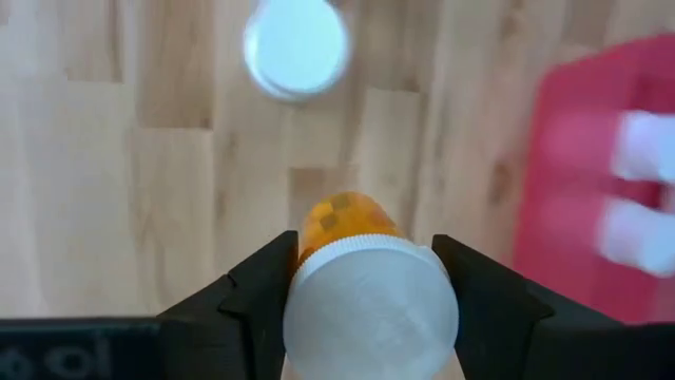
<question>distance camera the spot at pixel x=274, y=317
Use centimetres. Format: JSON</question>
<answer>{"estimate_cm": 8}</answer>
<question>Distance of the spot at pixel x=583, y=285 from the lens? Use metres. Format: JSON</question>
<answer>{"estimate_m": 0.19}</answer>
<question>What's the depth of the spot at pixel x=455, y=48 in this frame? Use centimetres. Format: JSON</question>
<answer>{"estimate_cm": 22}</answer>
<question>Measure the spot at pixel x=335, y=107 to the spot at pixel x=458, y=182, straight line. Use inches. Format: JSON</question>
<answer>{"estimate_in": 4}</answer>
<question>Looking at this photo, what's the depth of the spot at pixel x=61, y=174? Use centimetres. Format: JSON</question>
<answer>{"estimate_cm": 18}</answer>
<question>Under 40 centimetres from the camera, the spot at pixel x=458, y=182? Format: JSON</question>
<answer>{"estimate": true}</answer>
